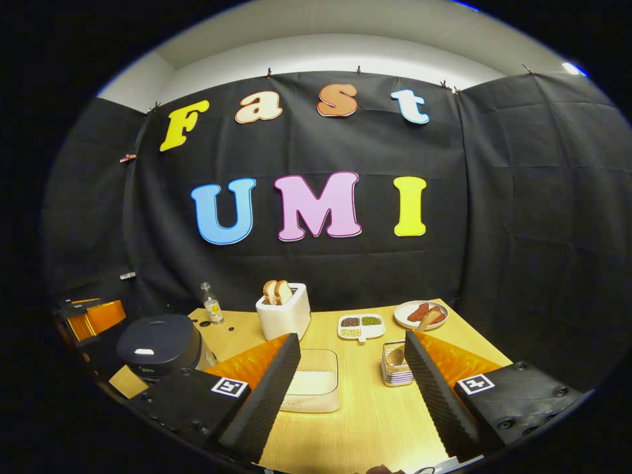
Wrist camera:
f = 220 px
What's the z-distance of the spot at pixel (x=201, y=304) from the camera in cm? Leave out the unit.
95.5
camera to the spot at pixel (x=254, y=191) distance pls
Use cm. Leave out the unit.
91.5
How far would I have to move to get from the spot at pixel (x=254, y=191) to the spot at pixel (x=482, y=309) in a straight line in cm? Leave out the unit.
133.3
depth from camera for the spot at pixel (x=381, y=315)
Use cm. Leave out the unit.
73.5
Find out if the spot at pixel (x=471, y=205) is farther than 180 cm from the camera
No.
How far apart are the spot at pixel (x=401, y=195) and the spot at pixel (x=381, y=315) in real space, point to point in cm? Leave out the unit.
62.1
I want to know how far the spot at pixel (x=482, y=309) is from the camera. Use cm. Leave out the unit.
78.7
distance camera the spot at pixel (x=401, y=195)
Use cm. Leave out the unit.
91.3
